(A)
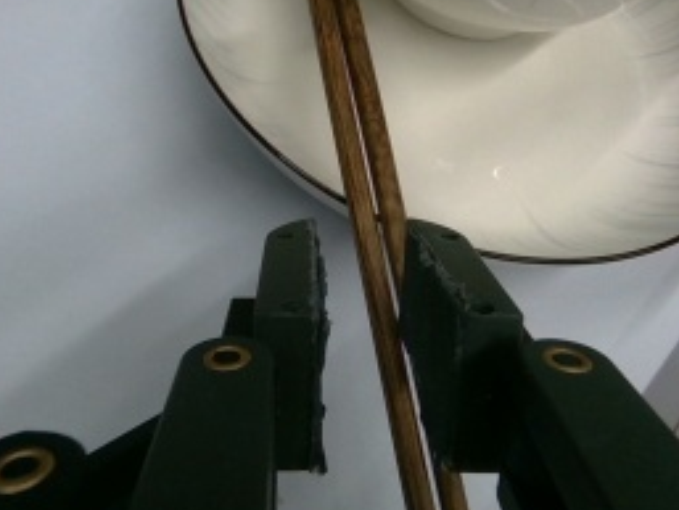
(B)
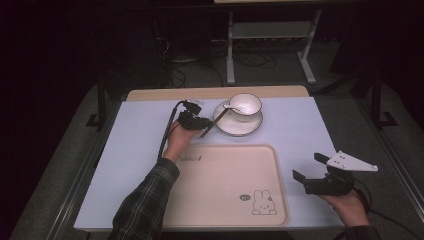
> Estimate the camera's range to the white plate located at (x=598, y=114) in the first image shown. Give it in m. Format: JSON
{"estimate_m": 0.193}
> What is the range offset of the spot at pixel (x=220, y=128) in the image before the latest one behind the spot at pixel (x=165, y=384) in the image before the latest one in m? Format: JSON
{"estimate_m": 0.033}
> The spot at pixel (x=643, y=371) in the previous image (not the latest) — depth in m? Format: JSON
{"estimate_m": 0.162}
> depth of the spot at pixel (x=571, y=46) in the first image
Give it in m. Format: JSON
{"estimate_m": 0.207}
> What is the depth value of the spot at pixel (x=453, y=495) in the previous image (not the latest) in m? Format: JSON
{"estimate_m": 0.092}
